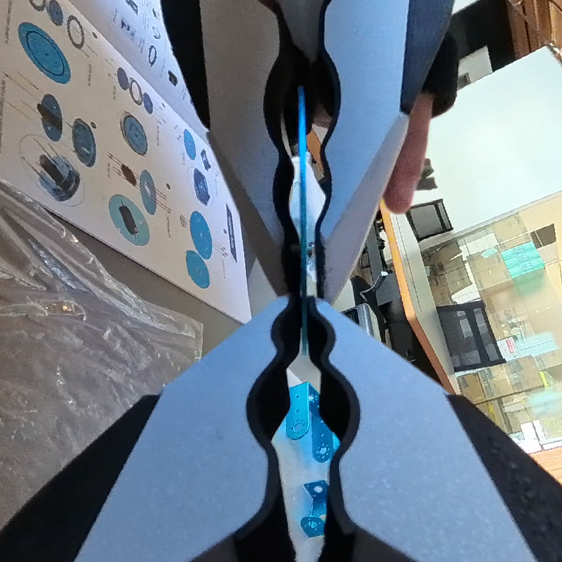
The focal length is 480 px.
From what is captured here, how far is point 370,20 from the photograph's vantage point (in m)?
0.16

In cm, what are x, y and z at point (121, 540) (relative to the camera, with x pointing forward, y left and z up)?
(6.5, 2.2, -3.7)

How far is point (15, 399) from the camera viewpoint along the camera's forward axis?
0.23 meters

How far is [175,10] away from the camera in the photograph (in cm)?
17.1

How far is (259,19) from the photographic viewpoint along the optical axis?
6.46 inches

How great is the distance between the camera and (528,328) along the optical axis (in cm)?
450.9

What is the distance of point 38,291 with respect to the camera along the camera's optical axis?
0.28 m

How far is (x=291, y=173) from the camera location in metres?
0.17

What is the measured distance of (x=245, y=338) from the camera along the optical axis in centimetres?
11.3

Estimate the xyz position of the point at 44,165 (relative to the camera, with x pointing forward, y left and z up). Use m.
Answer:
(0.323, 0.144, 0.066)

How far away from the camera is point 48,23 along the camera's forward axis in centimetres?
38.8
